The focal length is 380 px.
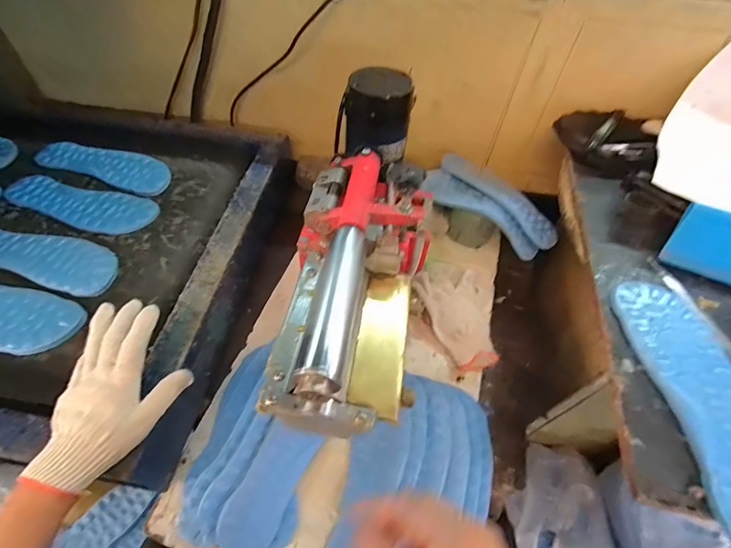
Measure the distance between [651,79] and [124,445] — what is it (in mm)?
836

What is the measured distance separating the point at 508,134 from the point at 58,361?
74.5 centimetres

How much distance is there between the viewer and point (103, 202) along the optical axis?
57.1cm

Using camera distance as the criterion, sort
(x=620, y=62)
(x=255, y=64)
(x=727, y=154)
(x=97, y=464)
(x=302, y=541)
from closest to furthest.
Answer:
(x=97, y=464), (x=302, y=541), (x=727, y=154), (x=620, y=62), (x=255, y=64)

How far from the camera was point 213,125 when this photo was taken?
737mm

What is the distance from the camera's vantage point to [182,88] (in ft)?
2.260

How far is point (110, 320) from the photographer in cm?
39.8

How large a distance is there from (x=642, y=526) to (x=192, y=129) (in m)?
1.087

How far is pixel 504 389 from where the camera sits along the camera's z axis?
0.580 meters

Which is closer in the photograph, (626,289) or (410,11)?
(626,289)

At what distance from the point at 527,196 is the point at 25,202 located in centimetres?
80.9

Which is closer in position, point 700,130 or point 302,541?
point 302,541

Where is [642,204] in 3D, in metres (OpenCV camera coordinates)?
(0.383, -0.096, 0.529)

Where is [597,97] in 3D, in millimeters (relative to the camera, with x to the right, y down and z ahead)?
(371, -284, 608)

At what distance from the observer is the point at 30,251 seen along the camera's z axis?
0.508 meters

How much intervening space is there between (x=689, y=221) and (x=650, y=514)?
1.700 feet

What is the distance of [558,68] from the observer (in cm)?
58.3

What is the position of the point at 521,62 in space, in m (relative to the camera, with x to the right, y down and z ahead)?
(0.243, -0.331, 0.588)

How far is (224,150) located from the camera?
0.735 m

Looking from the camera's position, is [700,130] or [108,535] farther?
[108,535]

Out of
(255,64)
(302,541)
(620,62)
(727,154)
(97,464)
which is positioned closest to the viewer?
(97,464)

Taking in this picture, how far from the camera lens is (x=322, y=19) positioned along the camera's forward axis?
22.59 inches

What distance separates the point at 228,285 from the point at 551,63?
23.23 inches
